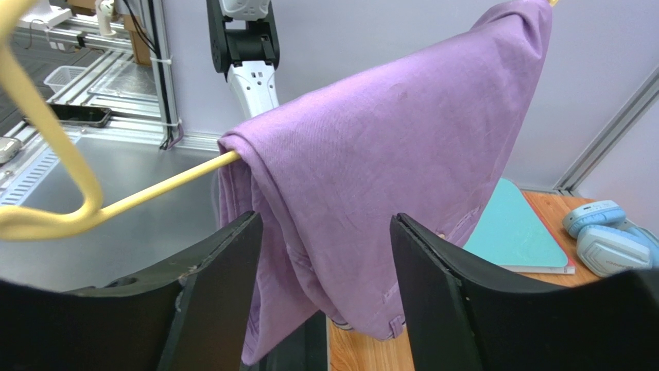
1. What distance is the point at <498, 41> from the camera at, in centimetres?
Roughly 24.2 centimetres from the viewpoint.
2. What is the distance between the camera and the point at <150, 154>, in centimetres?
68.0 centimetres, roughly.
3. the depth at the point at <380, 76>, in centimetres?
It's 20.5 centimetres away.
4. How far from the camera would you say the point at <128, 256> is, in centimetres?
50.4 centimetres from the camera.
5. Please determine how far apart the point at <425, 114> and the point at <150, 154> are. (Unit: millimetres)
The distance is about 627 millimetres.
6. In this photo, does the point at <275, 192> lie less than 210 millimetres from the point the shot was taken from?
Yep
